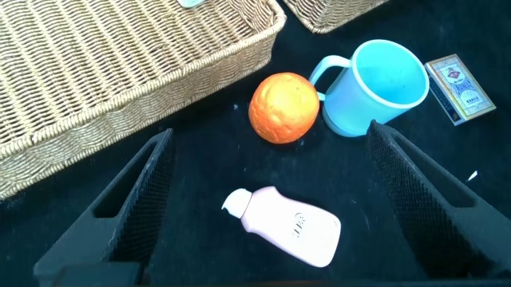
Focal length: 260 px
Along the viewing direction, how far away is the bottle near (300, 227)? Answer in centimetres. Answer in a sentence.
From the viewpoint of this photo, the bottle near (300, 227) is 24.6 centimetres away.
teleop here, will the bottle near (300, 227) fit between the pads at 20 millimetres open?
Nope
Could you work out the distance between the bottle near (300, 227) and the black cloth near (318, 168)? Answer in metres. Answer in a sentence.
The bottle near (300, 227) and the black cloth near (318, 168) are 0.083 metres apart.
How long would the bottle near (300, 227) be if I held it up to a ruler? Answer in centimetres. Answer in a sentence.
At its longest, the bottle near (300, 227) measures roughly 11.4 centimetres.
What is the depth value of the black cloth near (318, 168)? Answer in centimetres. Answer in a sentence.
The range from the camera to the black cloth near (318, 168) is 30.3 centimetres.
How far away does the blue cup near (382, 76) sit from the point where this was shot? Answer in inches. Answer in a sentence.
In camera coordinates, the blue cup near (382, 76) has a depth of 11.5 inches.
